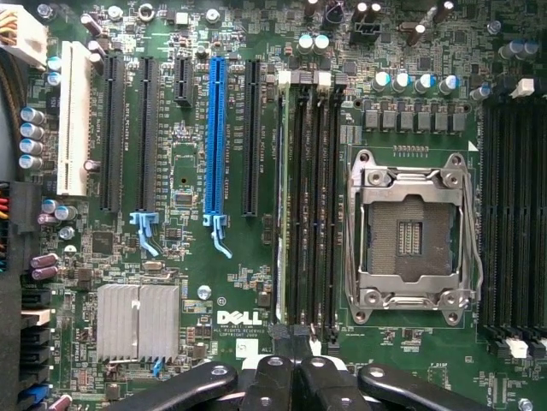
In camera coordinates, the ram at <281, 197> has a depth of 7.4 in.
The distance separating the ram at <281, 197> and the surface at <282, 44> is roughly 3.7 in.
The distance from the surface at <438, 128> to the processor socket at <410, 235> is 2.5 in.
